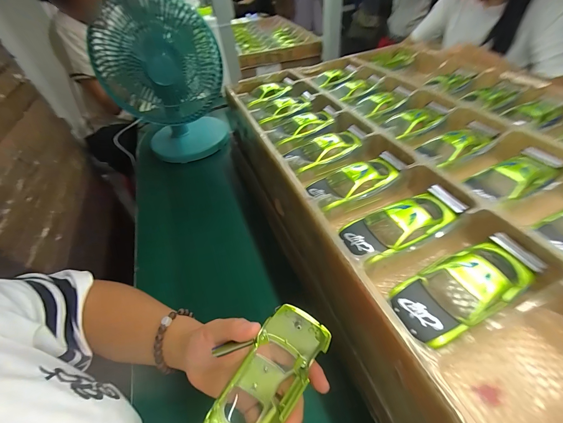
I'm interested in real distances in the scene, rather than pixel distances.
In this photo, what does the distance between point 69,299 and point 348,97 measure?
535 mm

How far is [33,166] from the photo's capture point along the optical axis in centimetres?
74.3

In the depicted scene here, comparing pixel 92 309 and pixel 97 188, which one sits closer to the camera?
pixel 92 309

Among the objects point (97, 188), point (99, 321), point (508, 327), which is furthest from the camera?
point (97, 188)

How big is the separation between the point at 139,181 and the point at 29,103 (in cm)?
45.7

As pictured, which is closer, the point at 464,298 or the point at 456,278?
the point at 456,278

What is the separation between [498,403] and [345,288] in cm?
12.2

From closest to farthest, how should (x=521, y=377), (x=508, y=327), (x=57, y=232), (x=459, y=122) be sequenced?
1. (x=521, y=377)
2. (x=508, y=327)
3. (x=459, y=122)
4. (x=57, y=232)

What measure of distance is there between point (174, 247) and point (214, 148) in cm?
45.0

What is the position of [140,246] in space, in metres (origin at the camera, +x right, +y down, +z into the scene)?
(-0.496, 0.123, 0.901)

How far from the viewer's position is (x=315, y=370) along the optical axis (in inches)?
8.59

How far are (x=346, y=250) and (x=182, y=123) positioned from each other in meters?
0.556

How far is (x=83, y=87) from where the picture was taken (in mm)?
1005

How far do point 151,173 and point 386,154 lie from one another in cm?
67.3

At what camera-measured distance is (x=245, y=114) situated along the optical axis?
16.75 inches

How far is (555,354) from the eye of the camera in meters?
0.193

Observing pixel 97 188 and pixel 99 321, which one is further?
pixel 97 188

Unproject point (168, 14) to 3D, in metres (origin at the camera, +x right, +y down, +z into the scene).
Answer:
(-0.211, -0.367, 0.476)

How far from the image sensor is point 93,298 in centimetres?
32.1

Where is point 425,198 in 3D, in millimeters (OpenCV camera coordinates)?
(157, -14, 278)

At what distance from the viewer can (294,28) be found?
1083 mm

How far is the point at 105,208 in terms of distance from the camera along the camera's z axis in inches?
39.38

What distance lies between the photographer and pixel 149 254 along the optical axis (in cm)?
91.4
